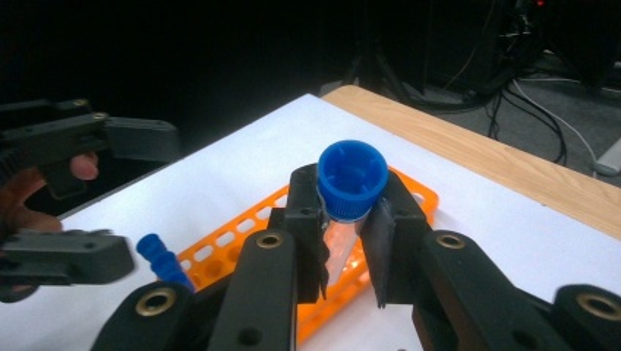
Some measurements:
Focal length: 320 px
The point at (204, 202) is 0.0 centimetres above the work surface.
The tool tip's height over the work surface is 19.7 centimetres.
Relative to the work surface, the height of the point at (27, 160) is 19.3 centimetres.
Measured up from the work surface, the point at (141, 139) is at 18.1 centimetres.
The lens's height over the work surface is 27.7 centimetres.
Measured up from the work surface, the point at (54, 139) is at 19.8 centimetres.
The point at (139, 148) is 17.5 centimetres above the work surface.
